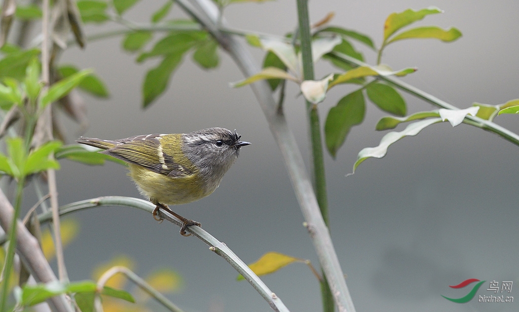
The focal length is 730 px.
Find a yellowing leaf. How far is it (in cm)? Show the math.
Position in the image: (368, 72)
Edge pixels: (328, 85), (415, 68)
Apparent span = √((415 - 328)² + (85 - 68)²) = 89 px
Real span ≈ 4.2 cm
Depth = focal length · real span / apparent span = 730 · 4.2 / 89 = 34.4 cm
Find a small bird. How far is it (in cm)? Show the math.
Position in the image: (175, 164)
Edge pixels: (78, 141), (232, 163)
Apparent span = √((232 - 78)² + (163 - 141)²) = 156 px
Real span ≈ 8.5 cm
Depth = focal length · real span / apparent span = 730 · 8.5 / 156 = 39.8 cm
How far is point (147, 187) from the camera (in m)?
0.396
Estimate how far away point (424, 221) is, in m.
0.433
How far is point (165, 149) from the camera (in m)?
0.415
